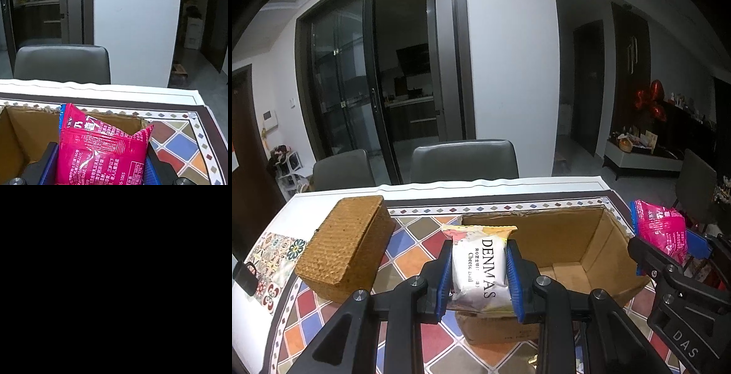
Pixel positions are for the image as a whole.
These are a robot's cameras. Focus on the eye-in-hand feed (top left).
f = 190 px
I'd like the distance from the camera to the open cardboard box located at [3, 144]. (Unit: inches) Roughly 10.7 in from the viewpoint.
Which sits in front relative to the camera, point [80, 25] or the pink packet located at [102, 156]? The pink packet located at [102, 156] is closest.
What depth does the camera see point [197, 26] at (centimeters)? I'd estimate 307.7 cm.
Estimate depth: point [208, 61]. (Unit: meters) 2.890 m from the camera.
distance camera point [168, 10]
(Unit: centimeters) The camera is 119.2 cm from point [168, 10].
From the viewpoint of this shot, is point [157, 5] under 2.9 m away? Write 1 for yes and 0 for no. 1
